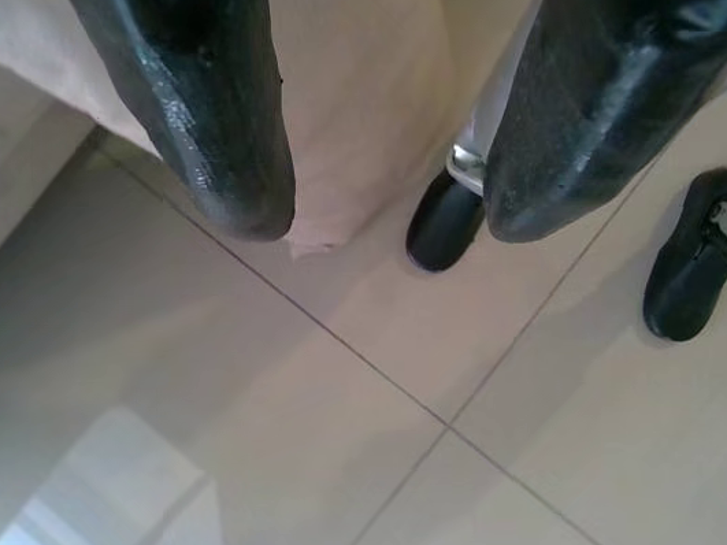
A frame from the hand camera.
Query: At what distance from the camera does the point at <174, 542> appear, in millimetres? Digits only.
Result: 699
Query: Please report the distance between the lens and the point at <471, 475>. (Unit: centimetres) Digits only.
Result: 64.8
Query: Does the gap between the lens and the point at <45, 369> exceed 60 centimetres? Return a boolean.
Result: true
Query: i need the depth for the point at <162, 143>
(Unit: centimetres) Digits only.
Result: 6.8
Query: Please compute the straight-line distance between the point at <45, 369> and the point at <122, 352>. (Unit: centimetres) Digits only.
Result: 14.6
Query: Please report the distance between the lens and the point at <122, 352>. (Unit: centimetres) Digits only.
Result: 80.3
